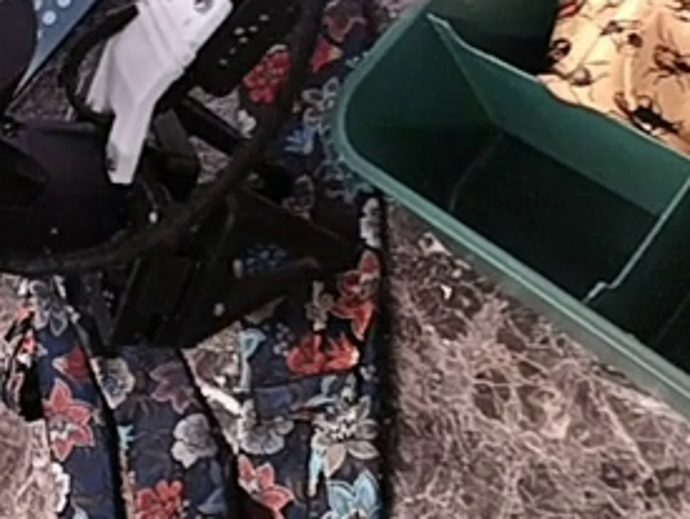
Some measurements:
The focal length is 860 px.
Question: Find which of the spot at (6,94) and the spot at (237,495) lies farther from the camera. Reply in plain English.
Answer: That's the spot at (237,495).

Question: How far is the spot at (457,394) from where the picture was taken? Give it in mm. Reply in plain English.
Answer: The depth is 321 millimetres.

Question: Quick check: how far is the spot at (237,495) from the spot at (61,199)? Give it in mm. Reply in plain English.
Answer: Best guess: 137 millimetres.

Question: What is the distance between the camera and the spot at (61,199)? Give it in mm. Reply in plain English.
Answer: About 271 millimetres from the camera.

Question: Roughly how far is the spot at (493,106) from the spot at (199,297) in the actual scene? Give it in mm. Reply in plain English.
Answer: About 136 millimetres.

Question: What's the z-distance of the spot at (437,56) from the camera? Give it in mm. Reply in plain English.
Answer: I'd estimate 312 millimetres.

